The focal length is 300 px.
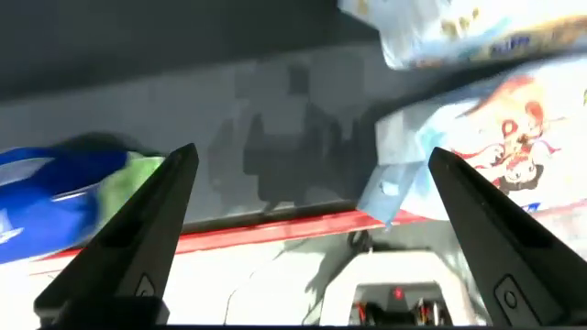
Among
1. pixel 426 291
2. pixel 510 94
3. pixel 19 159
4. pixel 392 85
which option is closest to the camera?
pixel 510 94

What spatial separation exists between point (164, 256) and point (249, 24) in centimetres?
21.6

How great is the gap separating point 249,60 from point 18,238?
0.627ft

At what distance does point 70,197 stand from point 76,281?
0.423ft

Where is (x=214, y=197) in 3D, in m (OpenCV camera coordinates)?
(-0.065, 0.022, 0.241)

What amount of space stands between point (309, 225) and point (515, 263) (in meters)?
0.17

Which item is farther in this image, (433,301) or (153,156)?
(433,301)

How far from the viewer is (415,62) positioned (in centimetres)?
23.4

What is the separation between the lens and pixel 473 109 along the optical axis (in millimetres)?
142

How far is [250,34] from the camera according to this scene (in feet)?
0.83

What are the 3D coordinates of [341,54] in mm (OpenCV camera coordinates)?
(39, -96, 248)

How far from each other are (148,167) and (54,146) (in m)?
0.08

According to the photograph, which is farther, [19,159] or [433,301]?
[433,301]

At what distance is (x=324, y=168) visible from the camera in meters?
0.24

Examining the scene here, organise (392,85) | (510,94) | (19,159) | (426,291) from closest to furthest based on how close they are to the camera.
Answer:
(510,94), (19,159), (392,85), (426,291)

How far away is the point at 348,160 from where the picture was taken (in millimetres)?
241

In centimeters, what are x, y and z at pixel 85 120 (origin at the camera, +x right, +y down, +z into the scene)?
(-17.6, -4.2, 25.1)

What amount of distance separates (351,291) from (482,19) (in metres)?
0.96

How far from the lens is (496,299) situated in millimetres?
89

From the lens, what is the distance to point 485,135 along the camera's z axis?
139mm

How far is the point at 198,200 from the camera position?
24.2cm

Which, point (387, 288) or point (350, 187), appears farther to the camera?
point (387, 288)

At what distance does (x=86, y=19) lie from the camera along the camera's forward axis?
0.26 m
